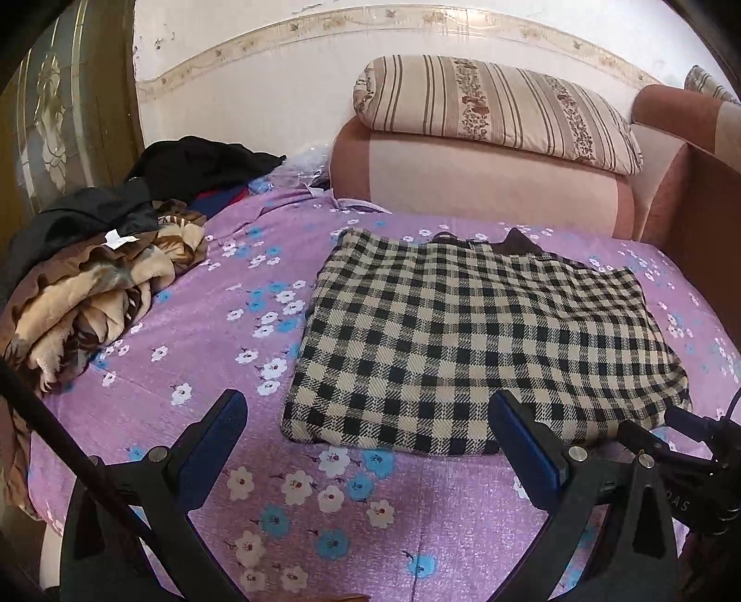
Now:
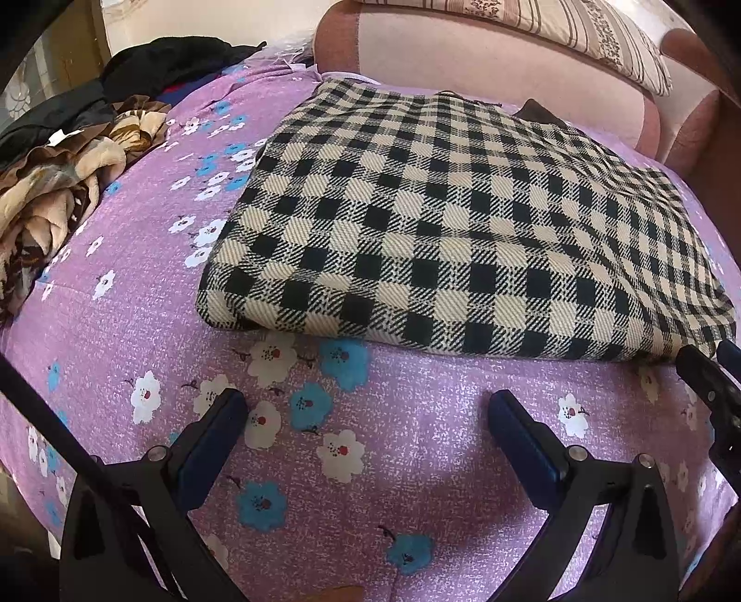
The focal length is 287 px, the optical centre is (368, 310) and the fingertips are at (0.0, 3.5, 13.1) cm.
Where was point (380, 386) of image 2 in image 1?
[401, 475]
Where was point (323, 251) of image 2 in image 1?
[364, 396]
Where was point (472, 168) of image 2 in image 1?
[459, 328]
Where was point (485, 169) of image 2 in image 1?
[468, 329]
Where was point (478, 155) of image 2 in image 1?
[464, 314]
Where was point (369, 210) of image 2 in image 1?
[392, 370]
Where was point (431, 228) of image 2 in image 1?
[430, 379]
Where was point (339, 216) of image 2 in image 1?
[373, 374]
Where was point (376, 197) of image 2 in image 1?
[396, 360]
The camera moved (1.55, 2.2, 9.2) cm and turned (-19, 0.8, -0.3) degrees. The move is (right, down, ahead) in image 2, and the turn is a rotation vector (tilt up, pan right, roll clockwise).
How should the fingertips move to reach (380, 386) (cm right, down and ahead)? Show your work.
Same point in image 1: (401, 475)
Lens distortion: too large to triangulate
Estimated depth ≈ 11.6 cm
Right of the camera = (x - centre x) * depth / focal length = (380 - 368) * 11.6 / 287 = 0.5 cm
Down from the camera = (y - centre y) * depth / focal length = (386 - 310) * 11.6 / 287 = 3.1 cm
Offset = (right, down, depth) - fingertips = (0.5, 3.1, 11.6) - (0.0, 3.5, 13.1) = (0.5, -0.4, -1.5) cm
Between the fingers? yes
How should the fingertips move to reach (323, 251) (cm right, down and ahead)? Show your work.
Same point in image 1: (364, 396)
Lens distortion: too large to triangulate
Estimated depth ≈ 13.8 cm
Right of the camera = (x - centre x) * depth / focal length = (323 - 368) * 13.8 / 287 = -2.2 cm
Down from the camera = (y - centre y) * depth / focal length = (251 - 310) * 13.8 / 287 = -2.8 cm
Offset = (right, down, depth) - fingertips = (-2.2, -2.8, 13.8) - (0.0, 3.5, 13.1) = (-2.2, -6.3, 0.7) cm
Between the fingers? no
